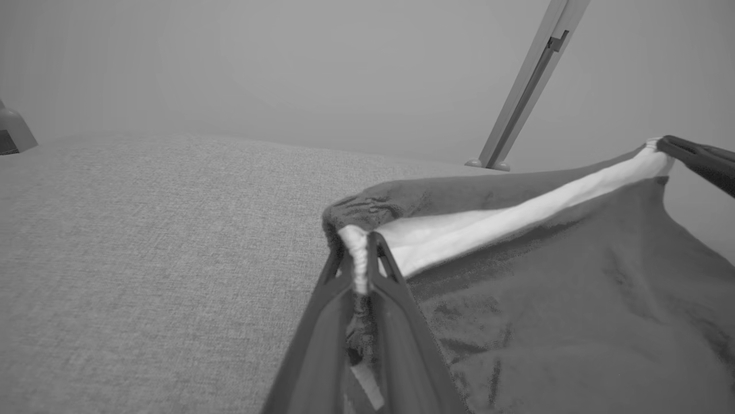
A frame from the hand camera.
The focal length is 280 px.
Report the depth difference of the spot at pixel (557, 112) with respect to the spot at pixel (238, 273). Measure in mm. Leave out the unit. 405
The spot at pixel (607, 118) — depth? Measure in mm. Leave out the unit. 576
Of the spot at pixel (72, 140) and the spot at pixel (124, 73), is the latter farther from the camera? Yep
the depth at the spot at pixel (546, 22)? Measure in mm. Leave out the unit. 461
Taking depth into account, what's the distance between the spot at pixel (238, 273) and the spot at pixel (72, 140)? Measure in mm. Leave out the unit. 255
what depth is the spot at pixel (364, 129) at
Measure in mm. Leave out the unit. 571
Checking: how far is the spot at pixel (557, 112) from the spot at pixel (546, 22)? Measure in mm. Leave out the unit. 181
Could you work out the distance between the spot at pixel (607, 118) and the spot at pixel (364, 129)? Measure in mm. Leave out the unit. 515
